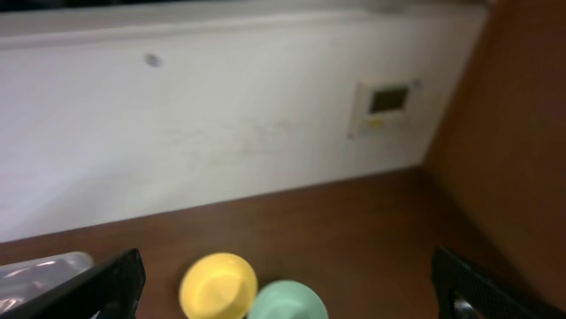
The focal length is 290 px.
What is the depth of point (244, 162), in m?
0.578
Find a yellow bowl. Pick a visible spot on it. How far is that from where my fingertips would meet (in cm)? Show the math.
Where the fingertips would meet: at (279, 264), depth ≈ 9.5 cm
Yellow bowl: at (218, 283), depth ≈ 49.7 cm
Forward = object depth - fingertip depth = 49.7 - 9.5 = 40.2 cm
Right of the fingertips ≈ -10.7 cm
Down from the fingertips ≈ 18.3 cm
Distance = √(forward² + right² + down²) = √(40.2² + (-10.7)² + 18.3²) = 45.4 cm
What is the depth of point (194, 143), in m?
0.515
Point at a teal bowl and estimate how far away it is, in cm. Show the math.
Pixel: (287, 300)
Edges: (256, 299), (321, 299)
Size in the image = 321 - 256 = 65 px
Real size ≈ 10.3 cm
Distance from the camera = focal length · real size / size in the image = 290 · 10.3 / 65 = 46.0 cm
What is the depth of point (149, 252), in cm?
54.3
